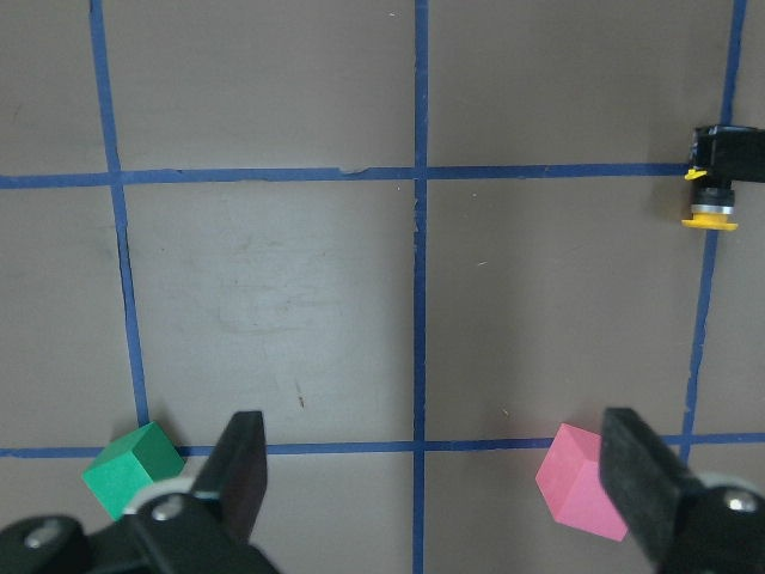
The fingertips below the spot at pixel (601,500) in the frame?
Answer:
No.
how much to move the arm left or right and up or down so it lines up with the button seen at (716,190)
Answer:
Go 226 mm to the right and 54 mm up.
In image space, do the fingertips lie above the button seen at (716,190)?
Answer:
No.
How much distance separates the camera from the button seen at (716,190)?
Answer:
Close to 418 mm.
